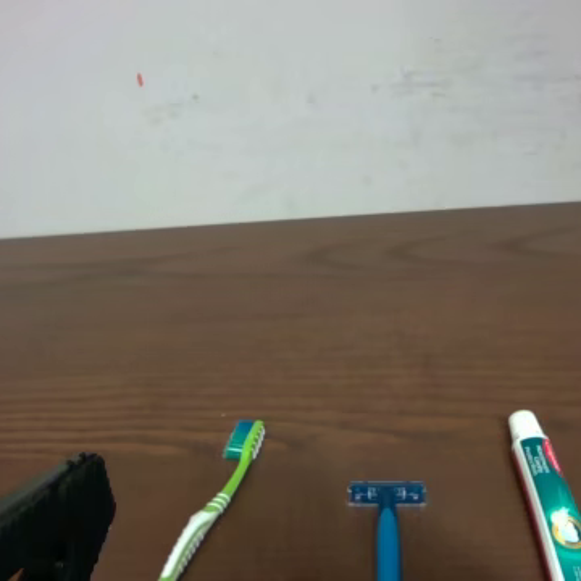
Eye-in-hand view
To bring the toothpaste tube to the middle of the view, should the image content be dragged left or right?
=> left
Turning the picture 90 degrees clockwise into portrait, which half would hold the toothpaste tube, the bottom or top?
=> bottom
